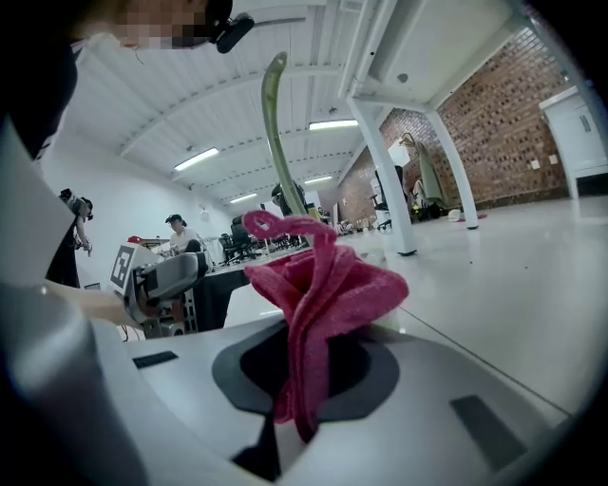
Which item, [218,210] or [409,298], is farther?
[218,210]

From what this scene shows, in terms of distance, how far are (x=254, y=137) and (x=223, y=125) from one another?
82.6 centimetres

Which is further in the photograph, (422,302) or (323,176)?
(323,176)

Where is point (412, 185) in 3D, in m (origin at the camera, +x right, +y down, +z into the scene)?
(2.179, -1.202, 2.443)

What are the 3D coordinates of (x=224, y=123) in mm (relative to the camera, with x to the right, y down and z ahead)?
(-1730, -2522, 2234)

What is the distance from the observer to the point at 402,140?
1.877 metres

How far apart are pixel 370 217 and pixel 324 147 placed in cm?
267.7

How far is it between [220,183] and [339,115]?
4.426 metres

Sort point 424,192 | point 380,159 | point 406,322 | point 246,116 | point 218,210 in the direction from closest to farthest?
1. point 406,322
2. point 380,159
3. point 424,192
4. point 246,116
5. point 218,210

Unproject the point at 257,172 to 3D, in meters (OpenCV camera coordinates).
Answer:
(-1.748, -2.547, 4.640)

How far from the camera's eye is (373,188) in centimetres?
356.9

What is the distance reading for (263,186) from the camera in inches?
226.04

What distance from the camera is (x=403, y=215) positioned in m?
0.442

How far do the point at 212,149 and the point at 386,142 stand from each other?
394.5 cm

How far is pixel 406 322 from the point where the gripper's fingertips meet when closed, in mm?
162

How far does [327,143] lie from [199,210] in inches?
185.45

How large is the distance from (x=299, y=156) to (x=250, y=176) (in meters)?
1.916

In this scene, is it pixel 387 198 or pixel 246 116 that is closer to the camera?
pixel 387 198

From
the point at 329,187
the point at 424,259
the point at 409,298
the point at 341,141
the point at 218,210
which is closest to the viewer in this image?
the point at 409,298

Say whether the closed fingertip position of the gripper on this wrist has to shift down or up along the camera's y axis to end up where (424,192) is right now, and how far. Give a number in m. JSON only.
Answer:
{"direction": "up", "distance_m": 0.838}

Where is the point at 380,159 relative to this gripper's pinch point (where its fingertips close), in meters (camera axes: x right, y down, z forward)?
(0.272, -0.356, 0.335)

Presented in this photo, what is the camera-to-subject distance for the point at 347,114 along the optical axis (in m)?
2.709

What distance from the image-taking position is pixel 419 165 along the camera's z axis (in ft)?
6.979

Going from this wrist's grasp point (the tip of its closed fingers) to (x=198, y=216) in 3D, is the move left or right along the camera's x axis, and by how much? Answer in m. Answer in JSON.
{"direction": "left", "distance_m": 3.565}

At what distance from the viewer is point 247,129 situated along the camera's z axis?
8.613 feet

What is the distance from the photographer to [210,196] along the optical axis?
4879 mm

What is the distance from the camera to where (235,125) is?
2.390 meters
